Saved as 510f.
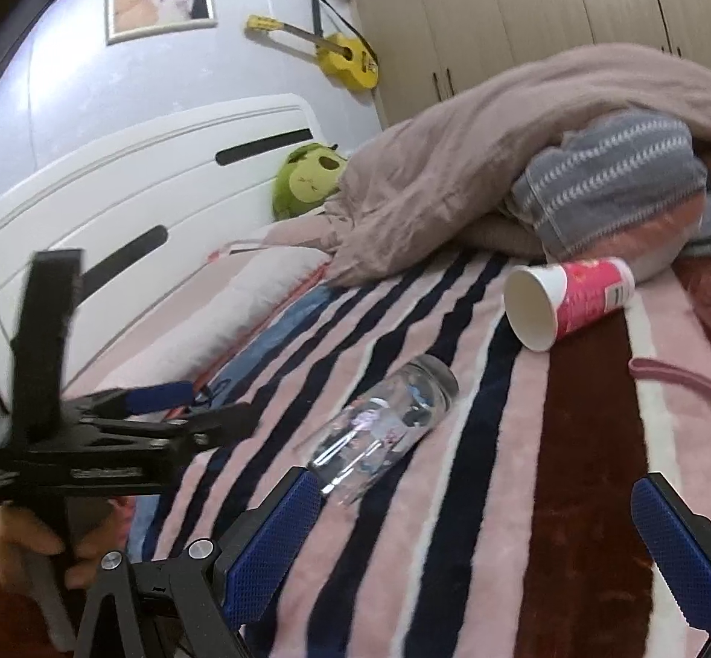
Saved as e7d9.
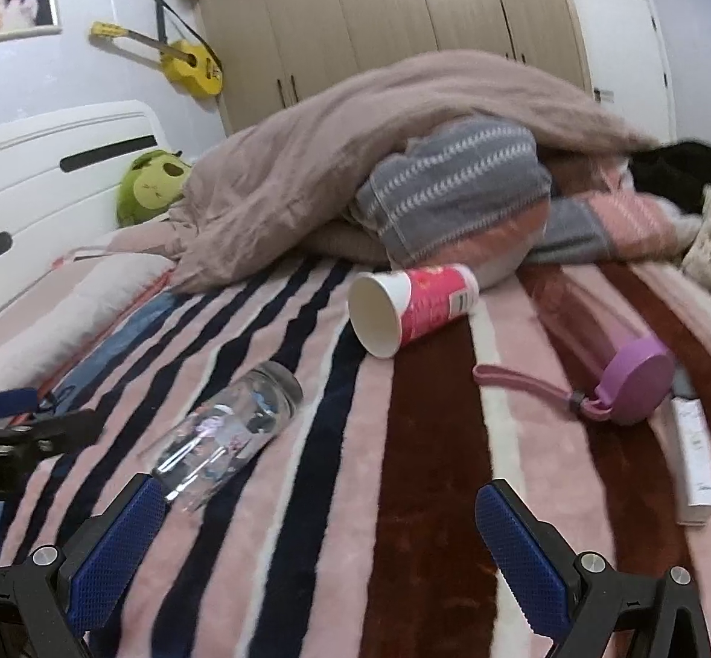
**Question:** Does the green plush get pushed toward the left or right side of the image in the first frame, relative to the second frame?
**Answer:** Right

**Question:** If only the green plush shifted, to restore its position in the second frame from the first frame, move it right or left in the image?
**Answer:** Left

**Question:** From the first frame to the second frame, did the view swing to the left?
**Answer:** No

